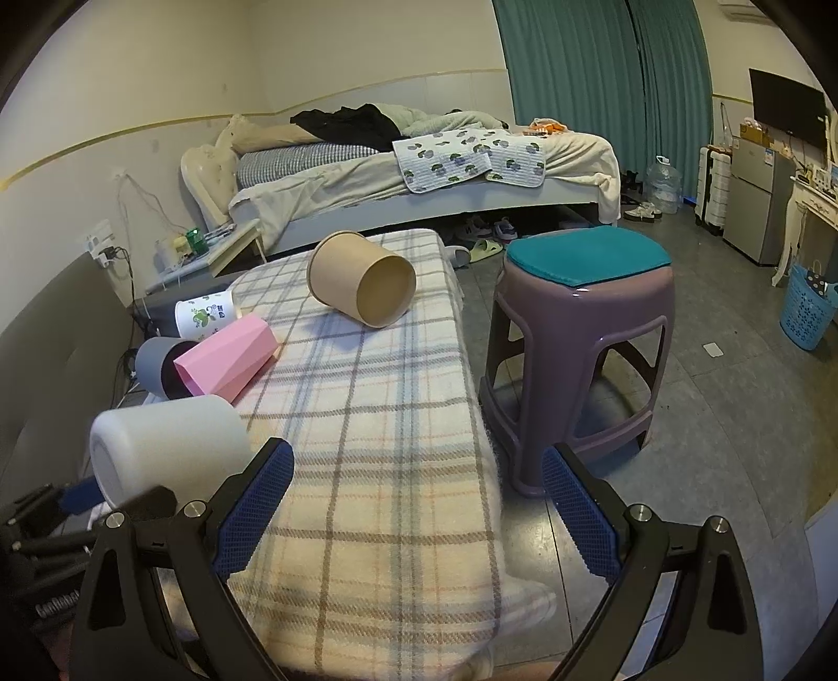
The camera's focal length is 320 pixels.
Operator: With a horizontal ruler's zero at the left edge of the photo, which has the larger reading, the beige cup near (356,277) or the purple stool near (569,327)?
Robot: the purple stool
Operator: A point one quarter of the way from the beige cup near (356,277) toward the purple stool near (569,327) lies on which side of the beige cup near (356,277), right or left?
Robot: right
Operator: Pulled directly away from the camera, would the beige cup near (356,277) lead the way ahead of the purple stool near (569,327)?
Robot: no
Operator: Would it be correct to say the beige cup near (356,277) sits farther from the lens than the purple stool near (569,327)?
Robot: no
